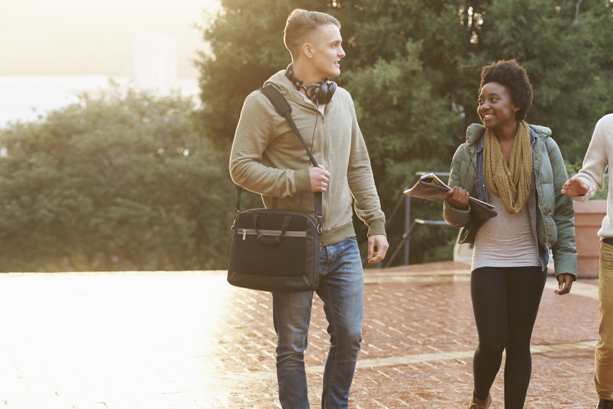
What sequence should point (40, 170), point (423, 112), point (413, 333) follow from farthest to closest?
point (40, 170) → point (423, 112) → point (413, 333)

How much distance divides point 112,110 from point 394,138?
1511 cm

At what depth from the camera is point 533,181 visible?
3.90 m

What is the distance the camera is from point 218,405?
4.98 metres

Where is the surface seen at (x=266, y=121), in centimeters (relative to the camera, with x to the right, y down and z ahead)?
(-16, -33, 371)

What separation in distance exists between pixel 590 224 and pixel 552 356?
15.2 ft

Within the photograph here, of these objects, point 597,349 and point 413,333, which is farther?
point 413,333

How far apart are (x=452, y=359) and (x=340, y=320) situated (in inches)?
106

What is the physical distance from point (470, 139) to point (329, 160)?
0.67 metres

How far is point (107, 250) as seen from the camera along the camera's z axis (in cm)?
2986

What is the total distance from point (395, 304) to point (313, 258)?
5.52 metres

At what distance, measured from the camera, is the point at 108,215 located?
28454 millimetres

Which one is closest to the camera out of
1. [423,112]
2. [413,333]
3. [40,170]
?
[413,333]

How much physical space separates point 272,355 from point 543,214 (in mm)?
3062

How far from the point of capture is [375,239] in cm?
391

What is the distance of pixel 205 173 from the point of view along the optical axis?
2908 cm

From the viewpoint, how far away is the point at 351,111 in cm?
393

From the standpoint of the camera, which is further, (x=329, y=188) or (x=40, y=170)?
(x=40, y=170)

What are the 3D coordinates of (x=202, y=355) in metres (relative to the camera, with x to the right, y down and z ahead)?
(-0.73, 1.06, 6.51)

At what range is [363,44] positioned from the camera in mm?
19156

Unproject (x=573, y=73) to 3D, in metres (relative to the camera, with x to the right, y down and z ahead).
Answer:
(5.33, -2.61, 18.29)

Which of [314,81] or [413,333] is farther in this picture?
[413,333]

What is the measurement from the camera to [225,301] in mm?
9341
